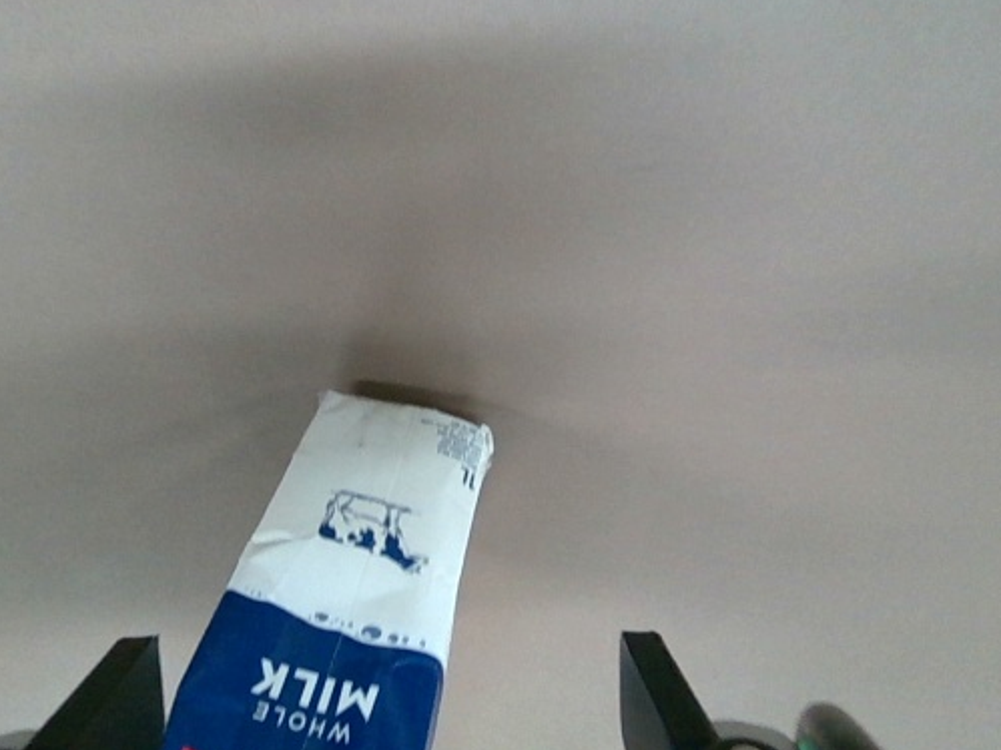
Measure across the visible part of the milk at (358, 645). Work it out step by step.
Physical span ≈ 6.0 cm
Edge pixels: (216, 609), (444, 668)
Apparent span = sqrt((444 - 216)^2 + (668 - 609)^2) = 236 px
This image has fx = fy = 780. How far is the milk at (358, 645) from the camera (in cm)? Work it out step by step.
Distance = focal length * physical span / apparent span = 780 * 6.0 / 236 = 19.8 cm
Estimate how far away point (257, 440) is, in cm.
35.1
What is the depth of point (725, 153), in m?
0.28
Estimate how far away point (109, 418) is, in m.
0.35
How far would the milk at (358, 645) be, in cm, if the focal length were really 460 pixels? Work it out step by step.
Distance = focal length * physical span / apparent span = 460 * 6.0 / 236 = 11.7 cm
